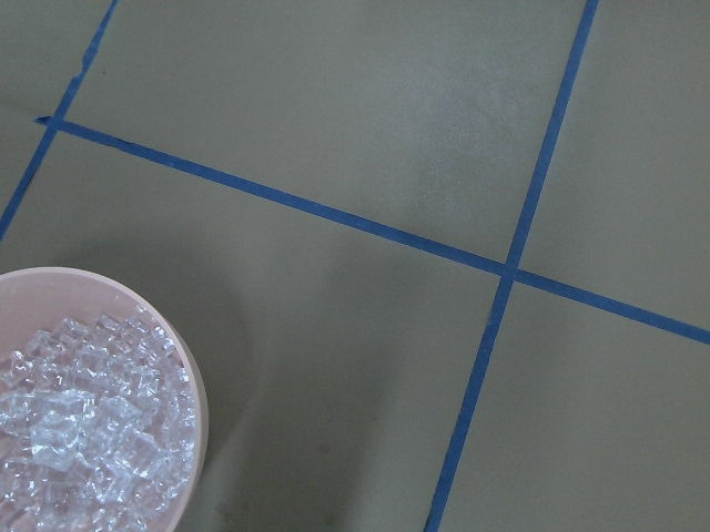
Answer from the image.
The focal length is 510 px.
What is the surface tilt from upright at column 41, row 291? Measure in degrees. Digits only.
17
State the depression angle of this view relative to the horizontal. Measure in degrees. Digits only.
78
